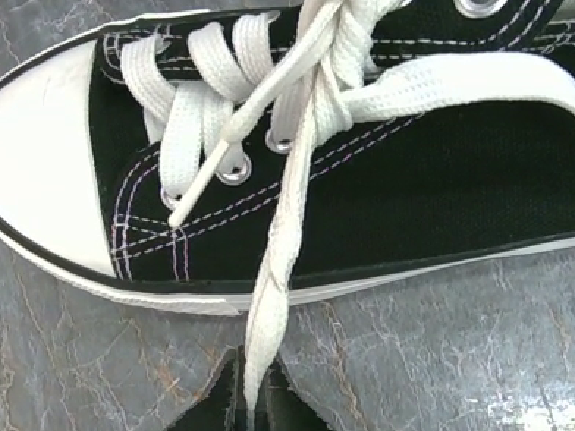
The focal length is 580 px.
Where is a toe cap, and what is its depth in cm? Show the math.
Location: (33, 170)
Edges: (28, 63), (44, 258)
Span in pixels = sqrt((44 - 28)^2 + (258 - 63)^2) = 196 px
Actual span: about 5.9 cm
Distance = focal length * actual span / span in pixels = 580 * 5.9 / 196 = 17.5 cm
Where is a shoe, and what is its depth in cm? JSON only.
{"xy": [182, 112], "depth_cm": 14.4}
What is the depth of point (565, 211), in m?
0.14
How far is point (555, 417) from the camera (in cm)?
16.9
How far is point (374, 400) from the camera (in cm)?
18.4
